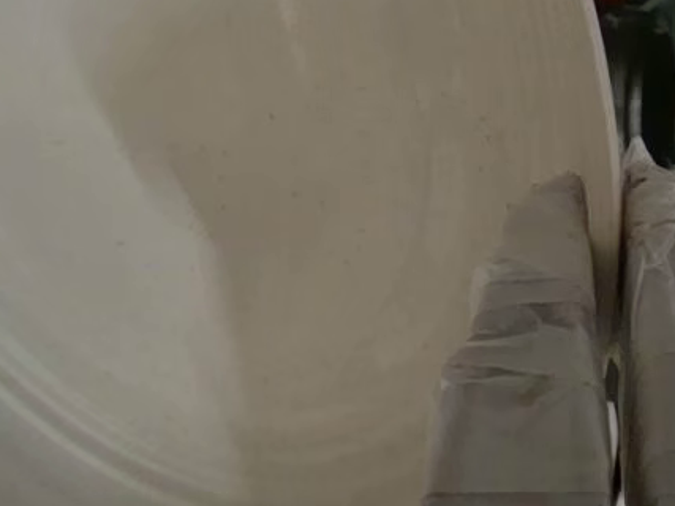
- For the surface at (647, 43) and the surface at (141, 407), whose distance to the camera is larger?
(a) the surface at (141, 407)
(b) the surface at (647, 43)
- b
- Please determine how far apart the surface at (309, 171) and the plate near (60, 155) are.
(a) 8.8 cm
(b) 5.8 cm
- b
- Tell me the distance from the viewpoint to the plate near (60, 155).
(a) 14.9 cm
(b) 22.7 cm
(c) 34.5 cm
(d) 9.8 cm
- b
